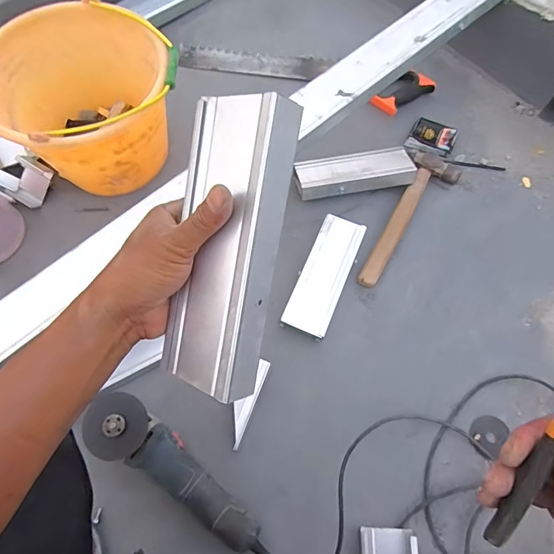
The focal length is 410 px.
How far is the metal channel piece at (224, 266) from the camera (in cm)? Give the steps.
Edges: (265, 92), (212, 398)
Physical size ~ 23.3 cm
Apparent size = sqrt((265 - 212)**2 + (398 - 92)**2) = 311 px
Distance from the camera = focal length * physical size / apparent size = 410 * 23.3 / 311 = 30.7 cm
